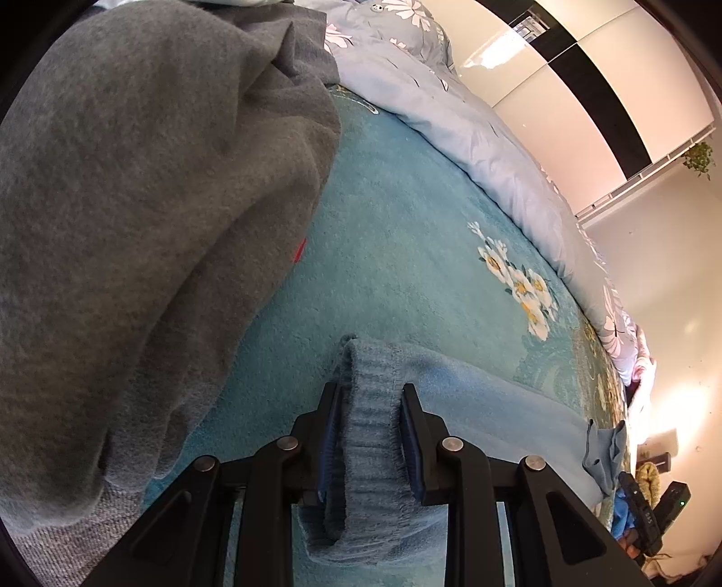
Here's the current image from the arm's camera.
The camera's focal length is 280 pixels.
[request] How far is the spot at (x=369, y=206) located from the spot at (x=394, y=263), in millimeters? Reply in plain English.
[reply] Roughly 57 millimetres.
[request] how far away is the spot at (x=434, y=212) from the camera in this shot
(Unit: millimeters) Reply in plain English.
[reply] I'd say 282 millimetres.
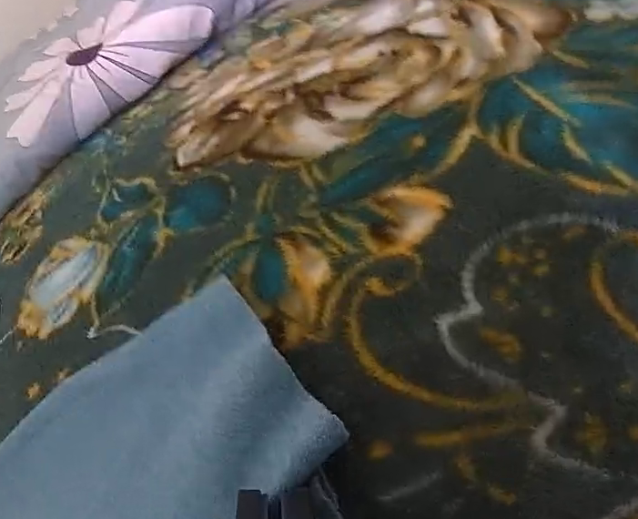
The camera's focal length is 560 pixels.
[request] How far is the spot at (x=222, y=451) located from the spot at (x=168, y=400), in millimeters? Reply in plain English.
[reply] Roughly 33 millimetres.
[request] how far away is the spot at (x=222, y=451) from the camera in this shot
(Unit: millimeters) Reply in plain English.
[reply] I'd say 146 millimetres.
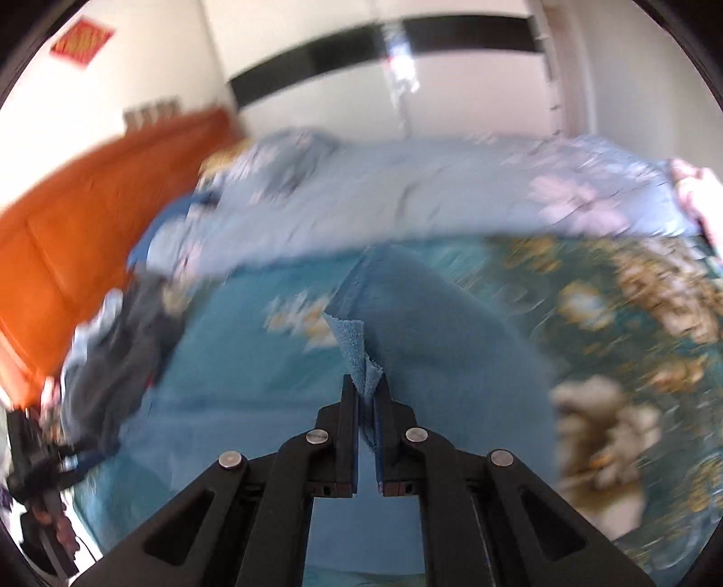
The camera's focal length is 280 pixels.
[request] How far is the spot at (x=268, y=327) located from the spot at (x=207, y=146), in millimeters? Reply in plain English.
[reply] Roughly 1282 millimetres.
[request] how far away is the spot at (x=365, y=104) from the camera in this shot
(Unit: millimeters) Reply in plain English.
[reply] I'd say 1335 millimetres.
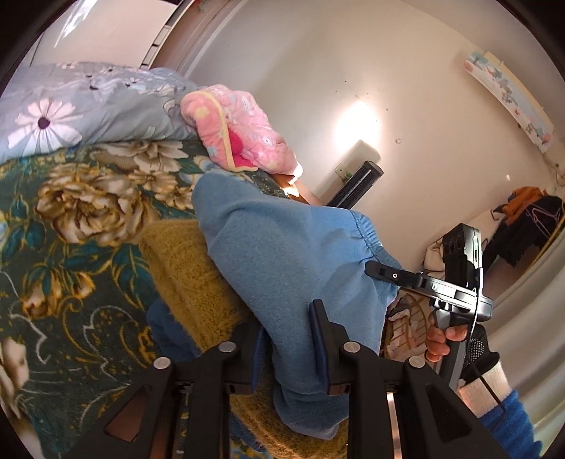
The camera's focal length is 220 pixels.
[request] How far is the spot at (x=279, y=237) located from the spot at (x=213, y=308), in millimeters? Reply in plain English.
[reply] Roughly 59 millimetres.
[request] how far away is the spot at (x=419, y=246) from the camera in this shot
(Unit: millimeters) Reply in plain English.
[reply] I'd say 1481 millimetres.
